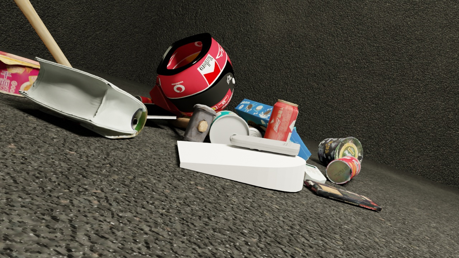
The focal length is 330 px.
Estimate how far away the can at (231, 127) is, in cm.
87.0
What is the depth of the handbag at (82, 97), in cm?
63.4
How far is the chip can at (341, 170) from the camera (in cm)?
98.4
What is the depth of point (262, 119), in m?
1.04
